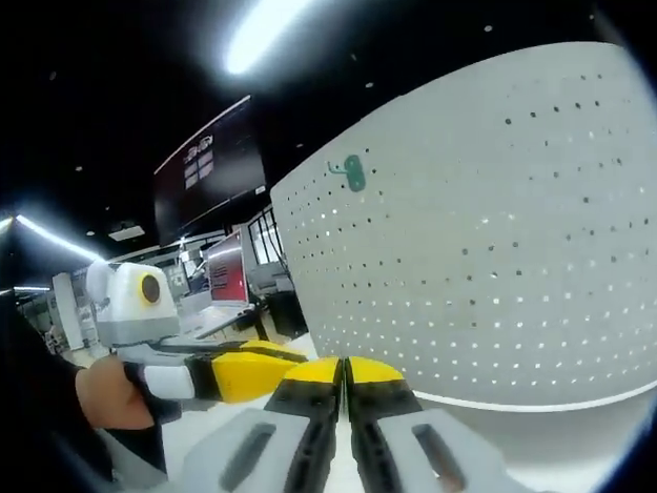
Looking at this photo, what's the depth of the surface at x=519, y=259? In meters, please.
Maybe 0.137 m.
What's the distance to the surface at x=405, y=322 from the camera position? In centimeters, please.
24.4 cm, roughly.
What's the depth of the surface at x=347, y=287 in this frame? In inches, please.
About 12.2 in from the camera.
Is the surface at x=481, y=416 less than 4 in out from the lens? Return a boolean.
False
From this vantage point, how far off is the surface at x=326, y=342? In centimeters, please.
The depth is 38.7 cm.
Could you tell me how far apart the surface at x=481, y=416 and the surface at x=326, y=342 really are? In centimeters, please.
Roughly 29.7 cm.
